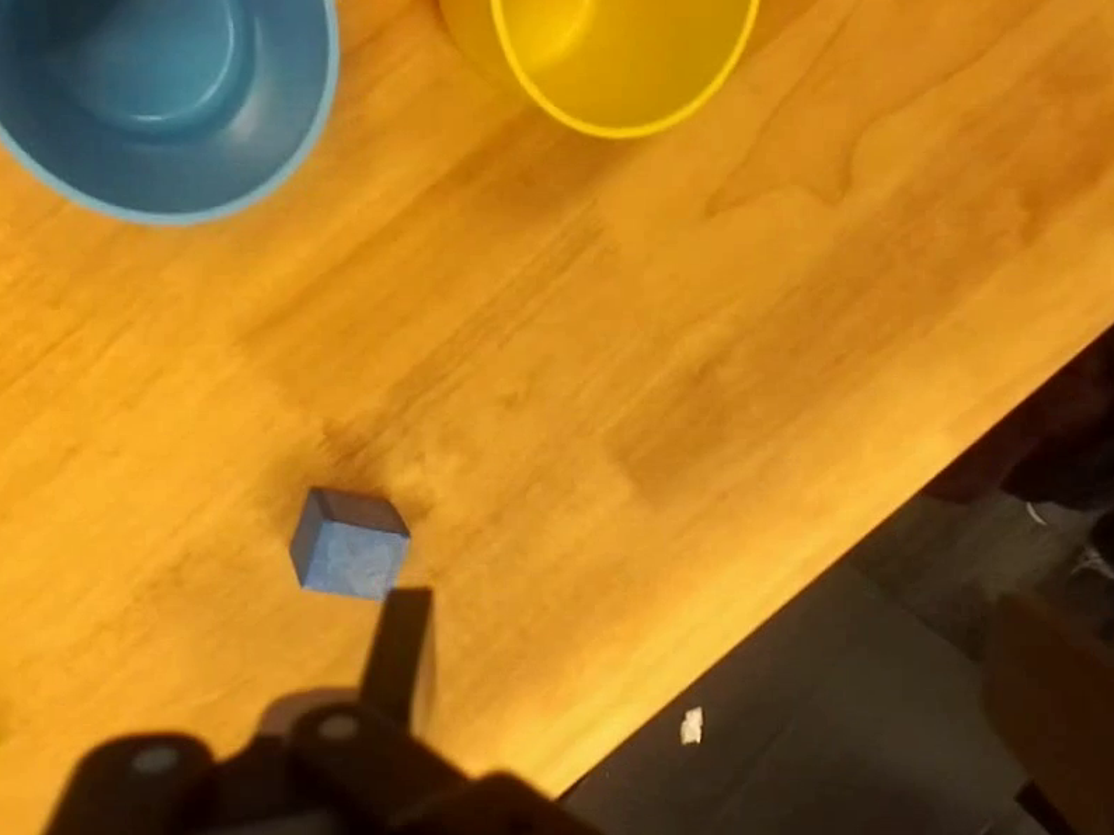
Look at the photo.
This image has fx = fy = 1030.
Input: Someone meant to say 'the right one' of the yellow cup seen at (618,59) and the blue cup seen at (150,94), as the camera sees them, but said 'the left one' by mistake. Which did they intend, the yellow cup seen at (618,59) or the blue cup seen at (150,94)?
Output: the yellow cup
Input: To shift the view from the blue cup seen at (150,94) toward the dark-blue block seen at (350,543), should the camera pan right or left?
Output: right
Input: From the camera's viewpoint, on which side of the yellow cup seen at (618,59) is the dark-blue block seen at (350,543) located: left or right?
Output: left
